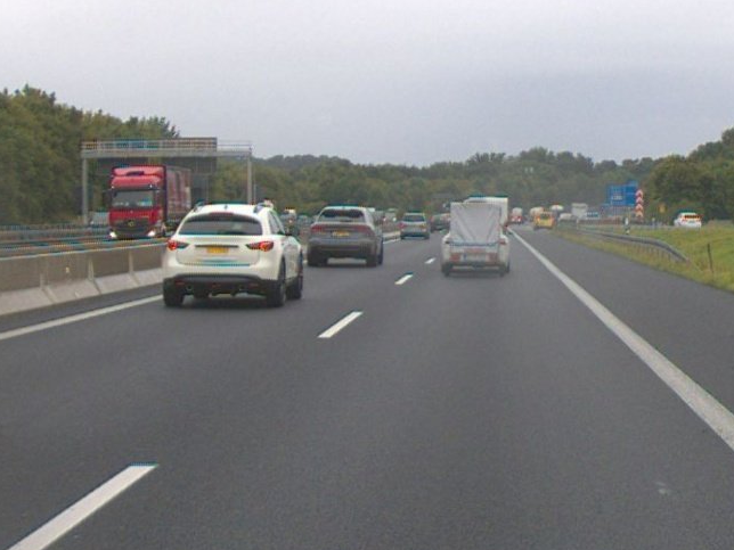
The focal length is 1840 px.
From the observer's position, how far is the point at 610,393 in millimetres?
16055

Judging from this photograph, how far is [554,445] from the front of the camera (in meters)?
12.5

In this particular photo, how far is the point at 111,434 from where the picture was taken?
518 inches

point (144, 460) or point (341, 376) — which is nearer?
point (144, 460)

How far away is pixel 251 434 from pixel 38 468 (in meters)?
2.16

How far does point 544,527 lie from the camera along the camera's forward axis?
9168mm

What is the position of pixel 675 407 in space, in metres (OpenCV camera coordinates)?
(2.57, 1.05, 15.20)

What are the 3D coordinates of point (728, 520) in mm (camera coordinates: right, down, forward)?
(1847, 1200, 9328)

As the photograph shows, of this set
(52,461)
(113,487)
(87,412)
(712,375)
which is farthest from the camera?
(712,375)

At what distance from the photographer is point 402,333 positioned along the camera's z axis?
24.0 metres

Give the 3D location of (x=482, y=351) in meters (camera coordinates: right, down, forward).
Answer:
(1.33, 0.83, 21.12)

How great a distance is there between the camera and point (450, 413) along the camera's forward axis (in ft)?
47.7

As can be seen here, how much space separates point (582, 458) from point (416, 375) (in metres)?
5.89

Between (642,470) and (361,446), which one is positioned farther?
(361,446)

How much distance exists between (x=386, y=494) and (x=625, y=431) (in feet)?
11.0

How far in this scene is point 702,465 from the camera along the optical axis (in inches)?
451

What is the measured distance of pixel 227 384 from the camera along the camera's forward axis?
56.3 ft

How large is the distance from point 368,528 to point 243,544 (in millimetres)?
839

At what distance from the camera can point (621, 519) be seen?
9.37 meters

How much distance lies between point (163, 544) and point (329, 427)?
4817 millimetres

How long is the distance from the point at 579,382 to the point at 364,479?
655cm

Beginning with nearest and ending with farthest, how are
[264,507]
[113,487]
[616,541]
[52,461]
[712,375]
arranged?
[616,541] < [264,507] < [113,487] < [52,461] < [712,375]

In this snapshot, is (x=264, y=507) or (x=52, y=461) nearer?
(x=264, y=507)
